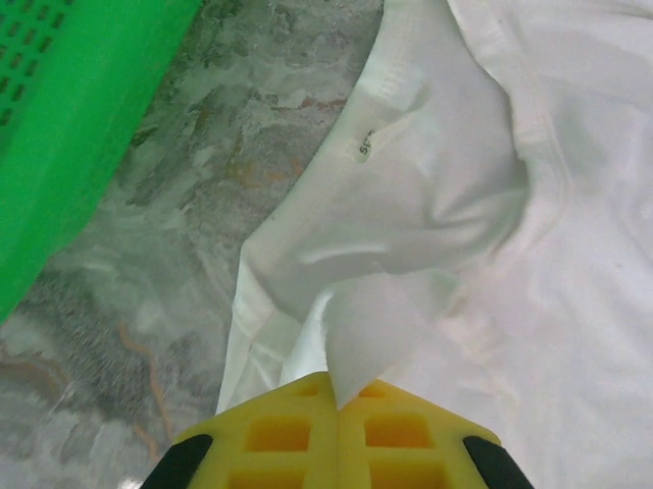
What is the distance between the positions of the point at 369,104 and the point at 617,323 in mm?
164

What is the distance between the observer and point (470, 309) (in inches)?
7.45

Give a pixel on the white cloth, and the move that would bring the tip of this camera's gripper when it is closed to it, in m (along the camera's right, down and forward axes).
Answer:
(459, 204), offset (0.060, -0.055, 0.099)

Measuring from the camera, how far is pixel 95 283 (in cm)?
17.4

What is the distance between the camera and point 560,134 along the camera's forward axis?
0.198 metres

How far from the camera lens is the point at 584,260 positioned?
0.197m

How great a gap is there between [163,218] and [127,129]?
0.040 metres

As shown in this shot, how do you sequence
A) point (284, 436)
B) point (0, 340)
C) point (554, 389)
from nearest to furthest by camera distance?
point (284, 436) < point (0, 340) < point (554, 389)

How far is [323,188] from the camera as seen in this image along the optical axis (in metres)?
0.185

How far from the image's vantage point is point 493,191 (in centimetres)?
19.3

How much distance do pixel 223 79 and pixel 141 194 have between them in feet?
0.209

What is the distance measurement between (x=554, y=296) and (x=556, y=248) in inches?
0.95

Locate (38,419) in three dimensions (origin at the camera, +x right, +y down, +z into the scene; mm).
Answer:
(-127, 75, 171)

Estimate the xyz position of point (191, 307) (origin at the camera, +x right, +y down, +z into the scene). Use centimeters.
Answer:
(-6.3, 2.8, 17.8)

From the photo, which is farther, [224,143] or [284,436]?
[224,143]

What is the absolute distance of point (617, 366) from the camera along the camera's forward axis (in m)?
0.197

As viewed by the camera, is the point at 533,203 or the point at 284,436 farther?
the point at 533,203

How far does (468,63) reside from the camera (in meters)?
0.194
